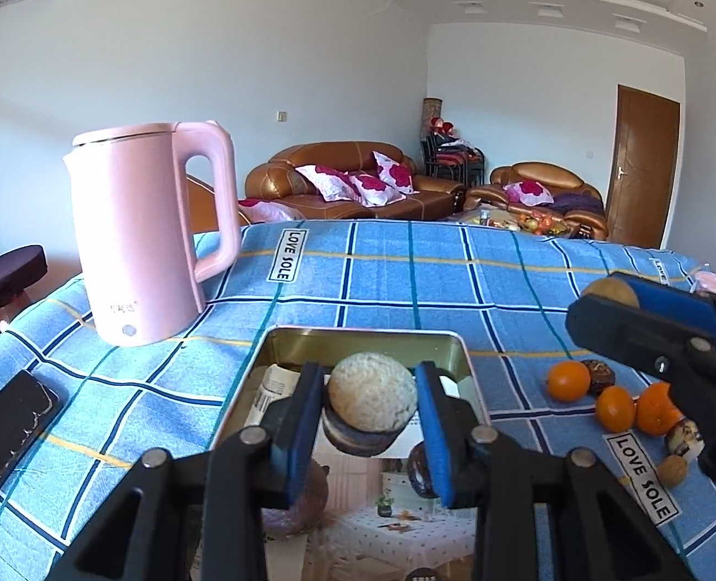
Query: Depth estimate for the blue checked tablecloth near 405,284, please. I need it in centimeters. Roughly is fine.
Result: 39
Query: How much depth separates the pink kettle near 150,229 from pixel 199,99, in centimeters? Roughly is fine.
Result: 158
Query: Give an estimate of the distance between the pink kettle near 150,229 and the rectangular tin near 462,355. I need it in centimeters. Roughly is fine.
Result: 29
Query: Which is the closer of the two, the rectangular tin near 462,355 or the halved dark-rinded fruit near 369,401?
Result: halved dark-rinded fruit
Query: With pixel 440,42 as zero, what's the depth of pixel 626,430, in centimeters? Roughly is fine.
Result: -341
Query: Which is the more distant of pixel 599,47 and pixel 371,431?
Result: pixel 599,47
